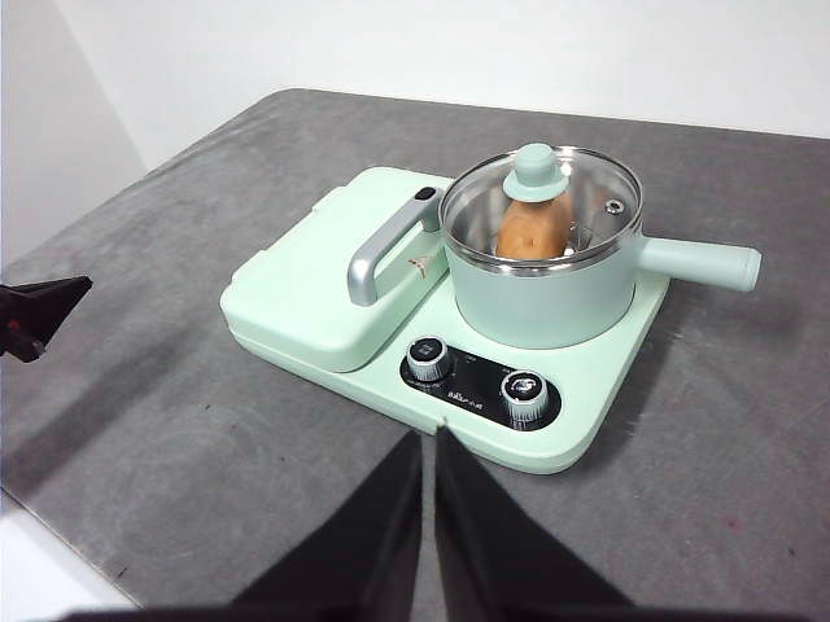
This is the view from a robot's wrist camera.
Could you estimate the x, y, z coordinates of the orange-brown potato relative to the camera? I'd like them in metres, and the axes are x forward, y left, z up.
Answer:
(0.449, -0.084, 0.061)
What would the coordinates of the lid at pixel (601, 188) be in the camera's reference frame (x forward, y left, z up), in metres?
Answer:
(0.467, -0.140, 0.096)
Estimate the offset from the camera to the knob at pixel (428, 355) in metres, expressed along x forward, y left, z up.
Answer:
(0.457, -0.003, -0.037)
